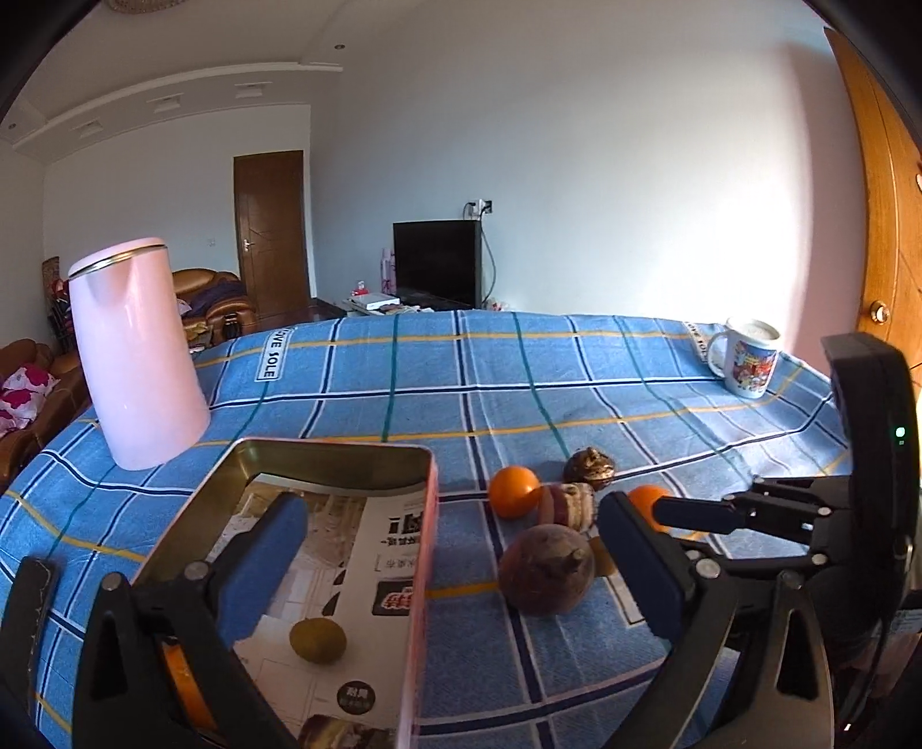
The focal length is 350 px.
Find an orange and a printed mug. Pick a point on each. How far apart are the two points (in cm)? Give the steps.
Orange: at (513, 498), depth ≈ 21.5 cm
Printed mug: at (750, 357), depth ≈ 35.0 cm
Gap across the image ≈ 38.6 cm
Depth gap = 35.0 - 21.5 = 13.5 cm
Total distance = √(gap across the image² + depth gap²) = √(38.6² + 13.5²) = 40.9 cm
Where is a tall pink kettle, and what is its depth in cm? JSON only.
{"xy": [151, 409], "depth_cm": 24.8}
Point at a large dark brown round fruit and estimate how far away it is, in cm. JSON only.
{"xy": [548, 565], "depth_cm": 14.4}
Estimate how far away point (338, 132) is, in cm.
265.5
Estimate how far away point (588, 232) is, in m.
1.260
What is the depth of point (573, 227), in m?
1.305
